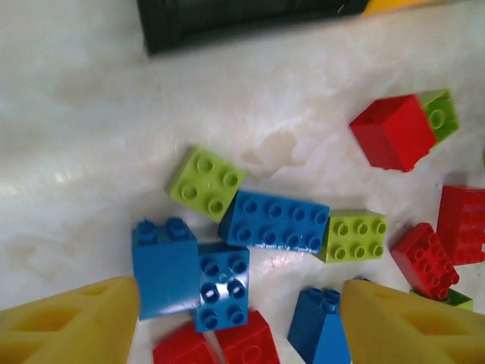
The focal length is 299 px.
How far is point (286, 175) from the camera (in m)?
0.20
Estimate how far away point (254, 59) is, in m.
0.18
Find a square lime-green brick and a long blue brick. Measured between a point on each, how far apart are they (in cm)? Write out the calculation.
Square lime-green brick: at (204, 181), depth ≈ 15.8 cm
Long blue brick: at (274, 221), depth ≈ 17.7 cm
Gap across the image ≈ 4.6 cm
Depth gap = 17.7 − 15.8 = 1.9 cm
Distance = √(gap across the image² + depth gap²) = √(4.6² + 1.9²) = 5.0 cm
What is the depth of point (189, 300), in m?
0.15
